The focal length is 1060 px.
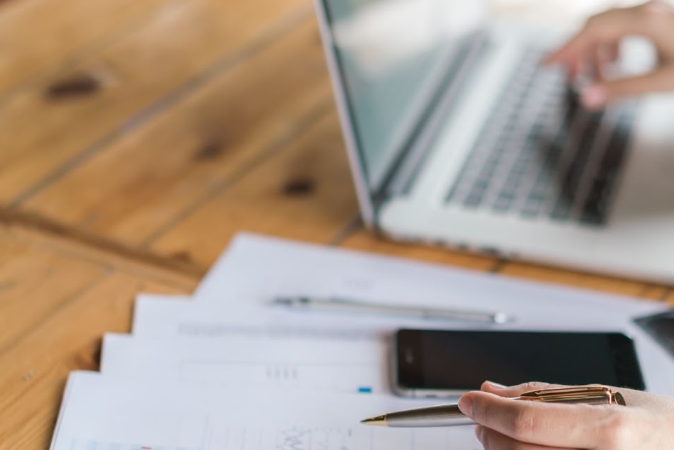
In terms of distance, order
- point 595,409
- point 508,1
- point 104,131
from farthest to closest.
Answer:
point 508,1 > point 104,131 > point 595,409

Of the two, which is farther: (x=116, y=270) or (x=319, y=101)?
(x=319, y=101)

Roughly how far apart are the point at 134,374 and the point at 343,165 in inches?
13.8

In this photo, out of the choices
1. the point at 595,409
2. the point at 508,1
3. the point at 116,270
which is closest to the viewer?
the point at 595,409

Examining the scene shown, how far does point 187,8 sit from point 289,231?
0.45m

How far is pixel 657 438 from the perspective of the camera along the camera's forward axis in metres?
0.65

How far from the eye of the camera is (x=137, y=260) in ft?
3.01

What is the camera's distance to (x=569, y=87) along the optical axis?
44.8 inches

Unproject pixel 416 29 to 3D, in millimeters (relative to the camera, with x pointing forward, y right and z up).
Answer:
(1062, 79, 194)

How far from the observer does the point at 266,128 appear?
1.10 m

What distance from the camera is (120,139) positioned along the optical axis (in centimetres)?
107

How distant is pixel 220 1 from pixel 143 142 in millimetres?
312

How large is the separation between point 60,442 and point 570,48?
0.64 meters

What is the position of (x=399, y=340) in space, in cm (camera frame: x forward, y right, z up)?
(81, 5, -9)

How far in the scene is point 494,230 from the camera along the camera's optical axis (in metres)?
0.93

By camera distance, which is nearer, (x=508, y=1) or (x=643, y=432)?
(x=643, y=432)

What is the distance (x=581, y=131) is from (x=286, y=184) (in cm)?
31

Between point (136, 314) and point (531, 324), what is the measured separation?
0.31 meters

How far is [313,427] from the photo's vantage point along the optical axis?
0.74 meters

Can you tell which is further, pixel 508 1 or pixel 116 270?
pixel 508 1

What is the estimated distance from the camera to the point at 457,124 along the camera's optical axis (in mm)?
1070

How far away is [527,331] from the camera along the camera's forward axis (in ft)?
2.69

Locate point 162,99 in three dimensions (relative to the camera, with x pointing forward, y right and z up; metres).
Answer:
(1.14, -0.18, 0.13)
